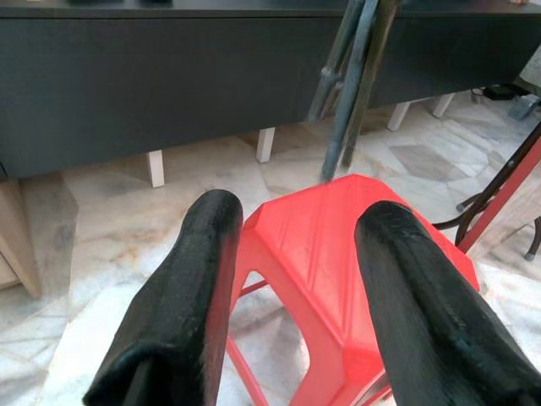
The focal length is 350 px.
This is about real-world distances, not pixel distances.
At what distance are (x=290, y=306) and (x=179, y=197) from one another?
2.340ft

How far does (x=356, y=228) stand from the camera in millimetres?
107

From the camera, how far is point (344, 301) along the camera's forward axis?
40.3cm

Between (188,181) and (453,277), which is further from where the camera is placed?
(188,181)

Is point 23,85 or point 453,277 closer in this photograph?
point 453,277

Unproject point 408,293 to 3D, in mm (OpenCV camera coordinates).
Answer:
(28, 18, 70)

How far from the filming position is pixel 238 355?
64.8 cm

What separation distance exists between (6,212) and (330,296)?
2.298 ft

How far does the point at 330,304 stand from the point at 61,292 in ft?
2.268

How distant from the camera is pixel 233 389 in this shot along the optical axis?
716 mm

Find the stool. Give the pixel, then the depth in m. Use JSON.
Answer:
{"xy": [338, 245], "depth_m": 0.464}

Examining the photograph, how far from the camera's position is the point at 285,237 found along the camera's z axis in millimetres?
462

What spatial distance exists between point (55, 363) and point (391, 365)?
0.823 m

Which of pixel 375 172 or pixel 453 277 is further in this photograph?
pixel 375 172

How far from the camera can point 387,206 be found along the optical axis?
3.89 inches

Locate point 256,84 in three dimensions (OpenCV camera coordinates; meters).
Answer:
(-0.046, -0.317, 0.911)

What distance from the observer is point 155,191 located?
1.060 m

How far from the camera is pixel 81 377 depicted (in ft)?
2.233
